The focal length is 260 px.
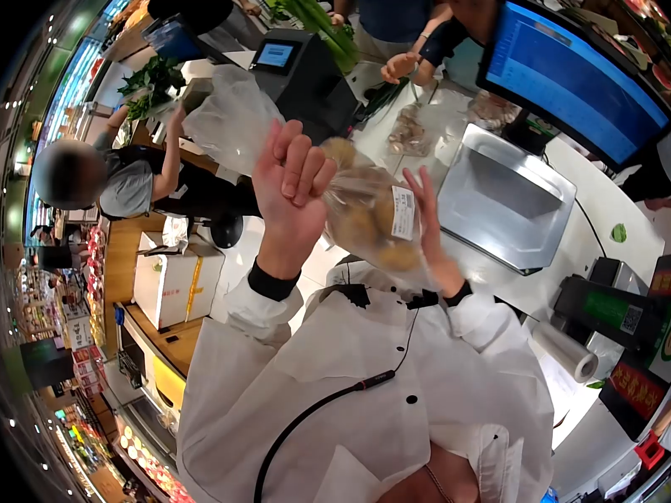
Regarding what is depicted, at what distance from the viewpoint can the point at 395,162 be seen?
2.573 feet

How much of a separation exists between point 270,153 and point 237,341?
233mm

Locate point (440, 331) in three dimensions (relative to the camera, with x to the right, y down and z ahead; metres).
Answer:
(0.194, 0.149, 0.436)

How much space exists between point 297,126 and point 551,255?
66.0 centimetres

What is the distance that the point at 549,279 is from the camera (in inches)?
23.69

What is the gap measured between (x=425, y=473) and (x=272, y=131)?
13.67 inches

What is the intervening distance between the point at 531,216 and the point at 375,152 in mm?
521

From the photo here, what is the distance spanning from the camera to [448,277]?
0.398 meters

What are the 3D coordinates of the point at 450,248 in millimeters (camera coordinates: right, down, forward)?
(344, -10, 724)

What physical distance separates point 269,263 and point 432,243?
0.700ft

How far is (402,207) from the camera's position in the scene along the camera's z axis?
26.8 cm

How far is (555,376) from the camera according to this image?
1.864 ft

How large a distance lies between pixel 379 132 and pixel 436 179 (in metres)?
0.246

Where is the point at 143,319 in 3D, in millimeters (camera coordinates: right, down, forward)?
(-1488, 500, 1516)

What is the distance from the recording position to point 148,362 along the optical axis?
124.0 cm

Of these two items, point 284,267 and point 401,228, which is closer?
point 401,228

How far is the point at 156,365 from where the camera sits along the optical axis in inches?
47.03

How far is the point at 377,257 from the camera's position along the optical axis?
0.970 feet

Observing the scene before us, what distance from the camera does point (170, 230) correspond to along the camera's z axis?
1.462 m
